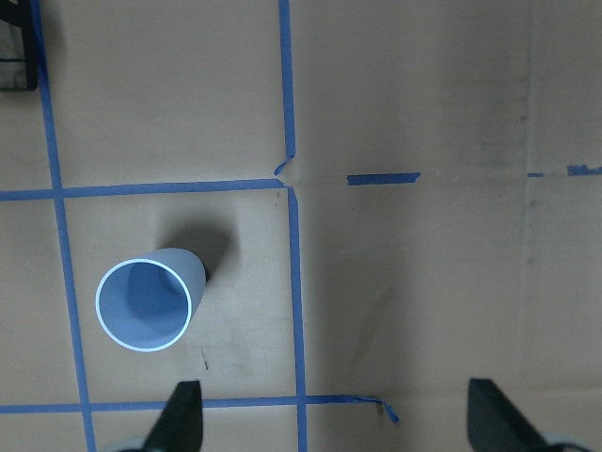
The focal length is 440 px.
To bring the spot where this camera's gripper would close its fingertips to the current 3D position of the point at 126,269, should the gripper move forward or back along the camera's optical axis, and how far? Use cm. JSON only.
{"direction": "forward", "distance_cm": 23.6}

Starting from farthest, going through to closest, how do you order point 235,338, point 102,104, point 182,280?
point 235,338
point 102,104
point 182,280

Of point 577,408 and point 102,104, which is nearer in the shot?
point 102,104

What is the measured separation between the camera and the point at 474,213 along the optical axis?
447mm

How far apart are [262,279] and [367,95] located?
0.215m

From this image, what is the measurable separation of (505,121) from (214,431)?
453 mm

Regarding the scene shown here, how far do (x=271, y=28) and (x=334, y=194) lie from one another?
172 millimetres

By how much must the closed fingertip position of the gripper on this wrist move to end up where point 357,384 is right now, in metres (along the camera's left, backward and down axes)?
(-0.047, -0.319, 0.114)

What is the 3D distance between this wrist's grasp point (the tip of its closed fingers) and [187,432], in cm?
5.7

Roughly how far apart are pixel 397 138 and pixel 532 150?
13.6 cm

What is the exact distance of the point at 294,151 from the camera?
43.9cm

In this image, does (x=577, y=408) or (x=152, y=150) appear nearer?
(x=152, y=150)

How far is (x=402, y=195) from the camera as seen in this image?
1.461 feet

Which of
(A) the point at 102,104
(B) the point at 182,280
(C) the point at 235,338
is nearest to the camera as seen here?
(B) the point at 182,280

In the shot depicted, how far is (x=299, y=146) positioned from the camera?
0.438 meters

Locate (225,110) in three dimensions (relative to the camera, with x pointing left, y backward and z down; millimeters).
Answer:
(78, -433, -116)

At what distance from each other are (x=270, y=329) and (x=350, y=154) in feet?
0.665

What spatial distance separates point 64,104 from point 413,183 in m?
0.358

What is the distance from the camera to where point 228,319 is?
0.469 m

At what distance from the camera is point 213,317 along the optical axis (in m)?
0.469

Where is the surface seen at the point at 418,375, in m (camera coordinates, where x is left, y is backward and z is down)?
(-0.125, -0.477, 0.161)

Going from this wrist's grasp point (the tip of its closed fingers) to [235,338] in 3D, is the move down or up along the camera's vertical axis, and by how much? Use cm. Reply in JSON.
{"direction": "down", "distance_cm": 6.2}

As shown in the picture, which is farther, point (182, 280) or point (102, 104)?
point (102, 104)

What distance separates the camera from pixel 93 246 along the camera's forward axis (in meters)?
0.457

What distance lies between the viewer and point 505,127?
43.3cm

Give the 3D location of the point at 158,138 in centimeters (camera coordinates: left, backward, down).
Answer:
(14.5, -43.8, -8.9)

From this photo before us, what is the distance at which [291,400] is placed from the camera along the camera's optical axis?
0.483 m
